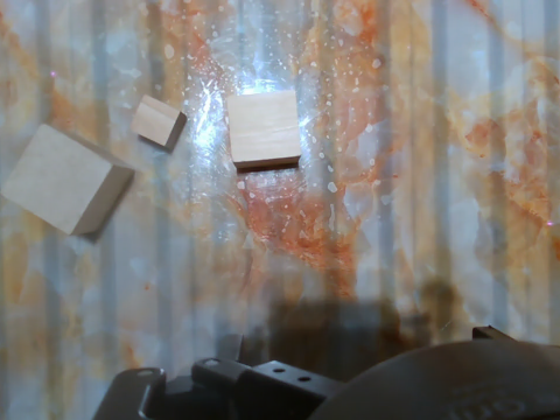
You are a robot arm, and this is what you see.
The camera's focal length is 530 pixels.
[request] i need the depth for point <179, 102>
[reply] About 42.5 cm
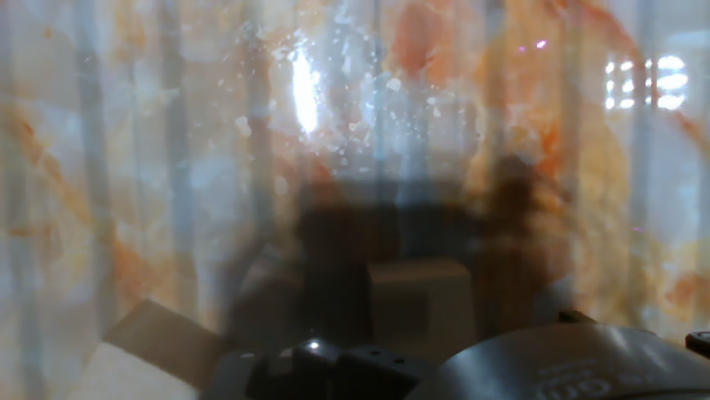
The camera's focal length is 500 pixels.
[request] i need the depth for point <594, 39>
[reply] About 29.5 cm
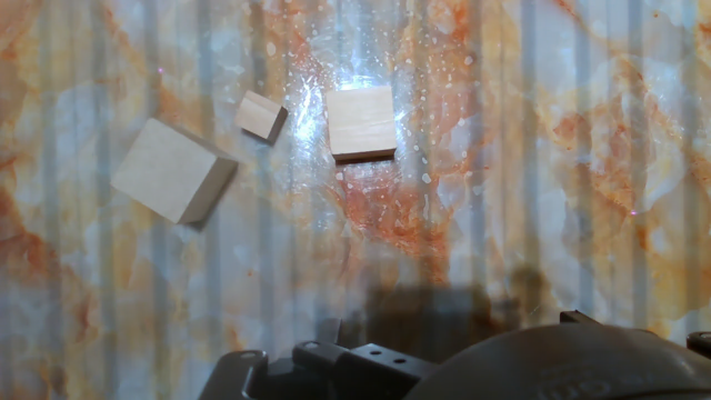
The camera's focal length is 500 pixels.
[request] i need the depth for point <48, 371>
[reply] About 43.3 cm
